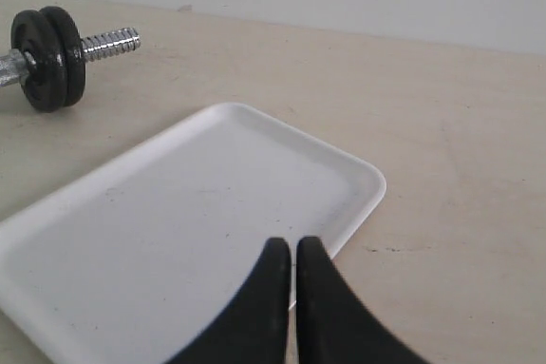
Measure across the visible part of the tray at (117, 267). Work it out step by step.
Real span ≈ 26.5 cm
Opposite edges: (22, 330), (322, 142)
Apparent span = √((322 - 22)² + (330 - 142)²) = 354 px
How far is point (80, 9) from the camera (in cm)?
64.6
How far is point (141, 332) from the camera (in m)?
0.279
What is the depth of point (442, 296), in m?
0.318
